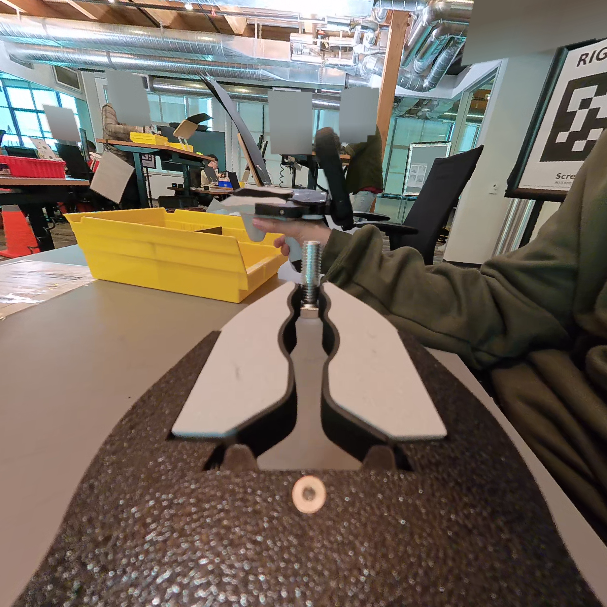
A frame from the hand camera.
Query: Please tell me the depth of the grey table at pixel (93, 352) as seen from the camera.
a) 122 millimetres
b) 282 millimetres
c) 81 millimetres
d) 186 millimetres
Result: b
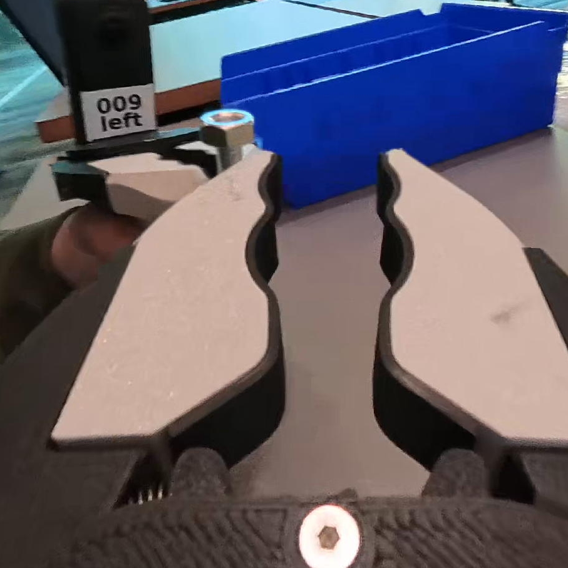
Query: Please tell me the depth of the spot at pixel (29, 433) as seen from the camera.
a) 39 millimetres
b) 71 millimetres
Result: b
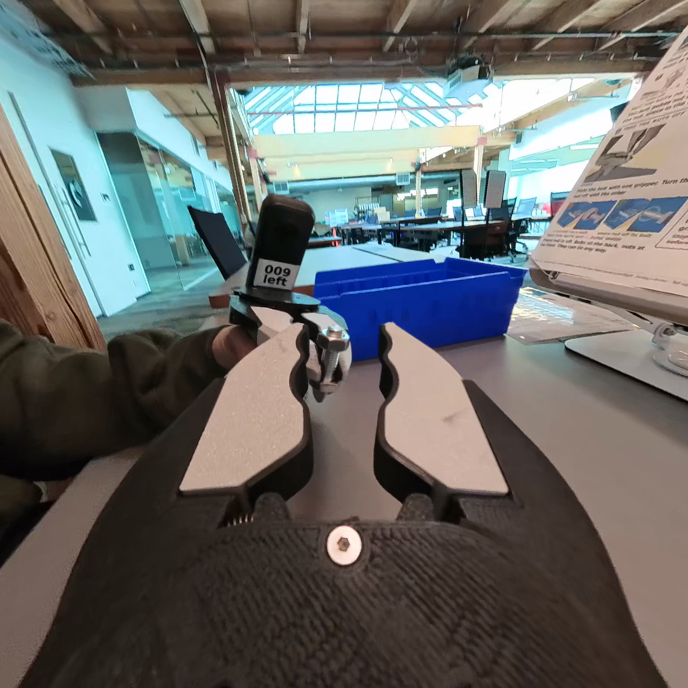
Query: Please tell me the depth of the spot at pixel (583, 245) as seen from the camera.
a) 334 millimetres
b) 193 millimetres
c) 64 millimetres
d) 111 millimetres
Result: a
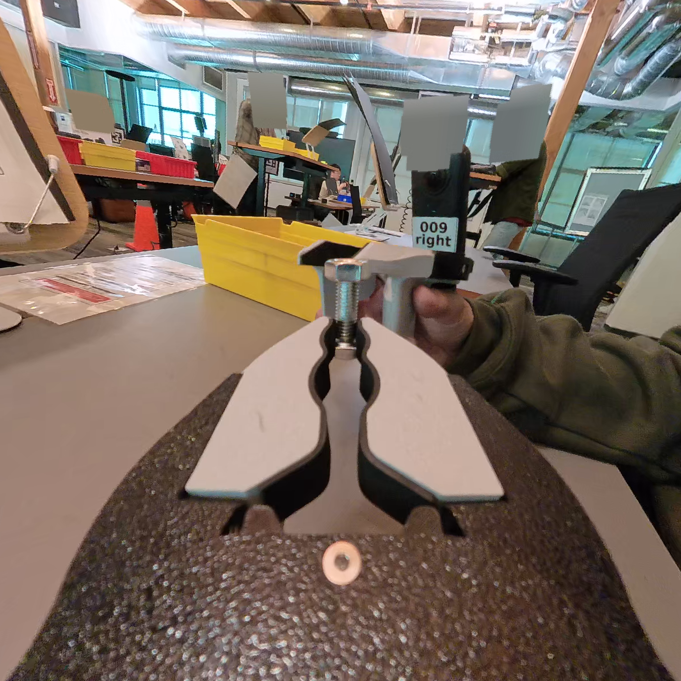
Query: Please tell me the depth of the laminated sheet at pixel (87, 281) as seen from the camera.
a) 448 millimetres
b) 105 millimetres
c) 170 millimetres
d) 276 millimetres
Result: a
